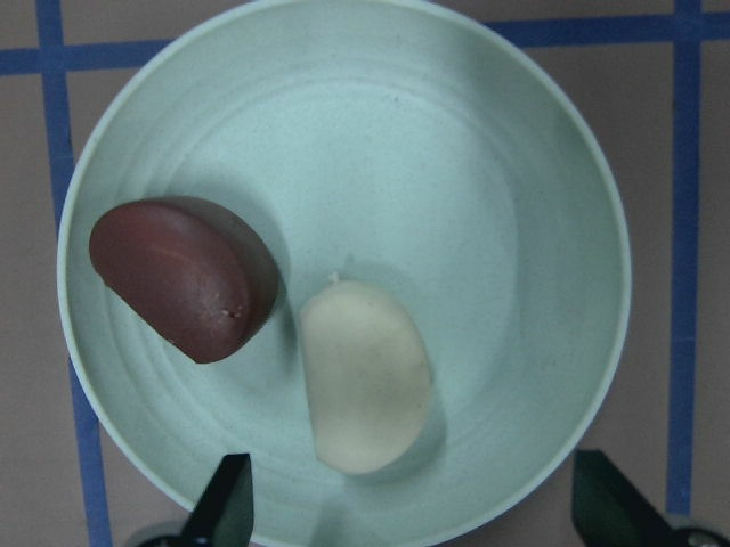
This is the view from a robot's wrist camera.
When you look at this picture and think about how far things are from the camera, which would you say is nearer, the spot at pixel (429, 309) or the spot at pixel (192, 234)? Tell me briefly. -> The spot at pixel (192, 234) is nearer.
distance camera the spot at pixel (355, 405)
Tell me briefly. -> Estimated at 177 mm.
Could you estimate how far the spot at pixel (642, 357) is from the camera? Tell me briefly. -> Maybe 208 mm.
what depth is the spot at pixel (120, 373) at
Tell me briefly. -> It's about 199 mm away.
depth from camera for the spot at pixel (574, 487)
Tell me briefly. -> The spot at pixel (574, 487) sits about 145 mm away.
how far is the spot at pixel (429, 309) from the spot at pixel (642, 357) in real life
Tell me briefly. -> Estimated: 86 mm.
